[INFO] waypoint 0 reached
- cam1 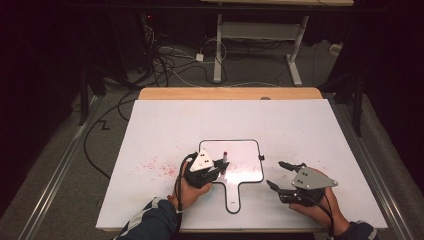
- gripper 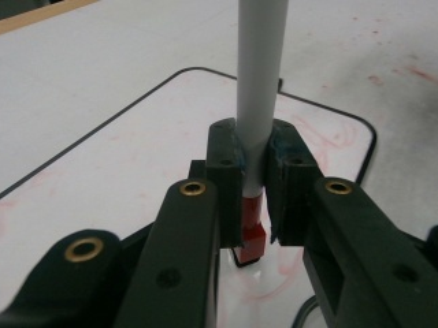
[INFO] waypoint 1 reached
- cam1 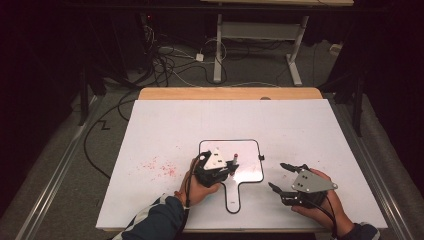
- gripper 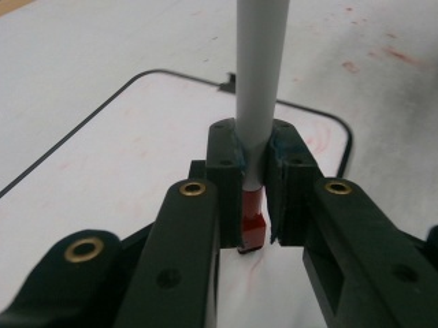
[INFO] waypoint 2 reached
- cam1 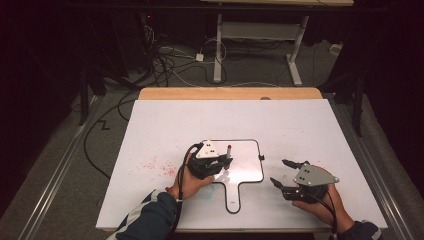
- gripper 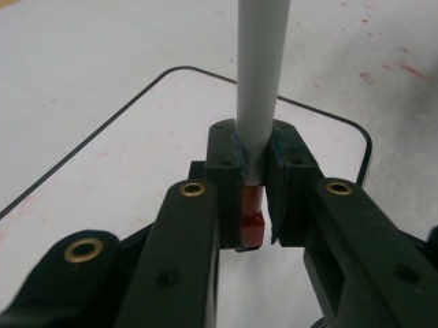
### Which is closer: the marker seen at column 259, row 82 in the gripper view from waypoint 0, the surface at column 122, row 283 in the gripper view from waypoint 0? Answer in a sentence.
For the marker seen at column 259, row 82 in the gripper view from waypoint 0 versus the surface at column 122, row 283 in the gripper view from waypoint 0, closer to the camera is the surface at column 122, row 283 in the gripper view from waypoint 0.

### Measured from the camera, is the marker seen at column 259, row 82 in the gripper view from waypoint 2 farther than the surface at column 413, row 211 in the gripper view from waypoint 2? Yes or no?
no

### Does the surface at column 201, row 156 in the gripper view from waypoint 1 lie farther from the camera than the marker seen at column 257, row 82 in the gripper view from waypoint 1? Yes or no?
yes

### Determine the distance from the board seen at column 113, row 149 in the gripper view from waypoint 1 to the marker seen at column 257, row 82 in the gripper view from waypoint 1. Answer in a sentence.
A string stretched from the board seen at column 113, row 149 in the gripper view from waypoint 1 to the marker seen at column 257, row 82 in the gripper view from waypoint 1 would measure 12.4 cm.

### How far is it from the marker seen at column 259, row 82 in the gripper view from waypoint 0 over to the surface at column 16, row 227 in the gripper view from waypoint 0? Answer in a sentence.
A straight line from the marker seen at column 259, row 82 in the gripper view from waypoint 0 to the surface at column 16, row 227 in the gripper view from waypoint 0 would be 13.8 cm long.

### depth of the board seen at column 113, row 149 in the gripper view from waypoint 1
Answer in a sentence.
The photo places the board seen at column 113, row 149 in the gripper view from waypoint 1 at a depth of 18.1 cm.

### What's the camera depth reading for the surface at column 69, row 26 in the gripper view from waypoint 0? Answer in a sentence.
Looking through the camera, the surface at column 69, row 26 in the gripper view from waypoint 0 is about 33.1 cm away.

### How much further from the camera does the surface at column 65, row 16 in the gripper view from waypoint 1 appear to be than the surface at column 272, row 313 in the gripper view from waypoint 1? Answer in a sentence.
The difference in camera distance, the surface at column 65, row 16 in the gripper view from waypoint 1 minus the surface at column 272, row 313 in the gripper view from waypoint 1, is 19.8 cm.

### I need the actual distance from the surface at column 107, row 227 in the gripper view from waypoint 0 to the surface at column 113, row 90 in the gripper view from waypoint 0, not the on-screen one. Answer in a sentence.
The surface at column 107, row 227 in the gripper view from waypoint 0 and the surface at column 113, row 90 in the gripper view from waypoint 0 are 13.1 cm apart.

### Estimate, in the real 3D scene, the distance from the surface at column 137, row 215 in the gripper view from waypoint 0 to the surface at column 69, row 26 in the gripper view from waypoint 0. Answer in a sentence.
As the crow flies, the surface at column 137, row 215 in the gripper view from waypoint 0 to the surface at column 69, row 26 in the gripper view from waypoint 0 is 27.9 cm.

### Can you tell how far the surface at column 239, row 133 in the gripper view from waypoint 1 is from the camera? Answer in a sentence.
The depth at the surface at column 239, row 133 in the gripper view from waypoint 1 is 9.5 cm.

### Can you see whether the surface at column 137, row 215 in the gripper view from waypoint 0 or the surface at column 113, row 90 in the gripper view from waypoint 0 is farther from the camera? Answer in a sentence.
Of the surface at column 137, row 215 in the gripper view from waypoint 0 and the surface at column 113, row 90 in the gripper view from waypoint 0, the one sitting further away is the surface at column 113, row 90 in the gripper view from waypoint 0.

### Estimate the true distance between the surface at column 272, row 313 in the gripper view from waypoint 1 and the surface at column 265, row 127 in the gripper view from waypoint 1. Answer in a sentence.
As the crow flies, the surface at column 272, row 313 in the gripper view from waypoint 1 to the surface at column 265, row 127 in the gripper view from waypoint 1 is 7.5 cm.

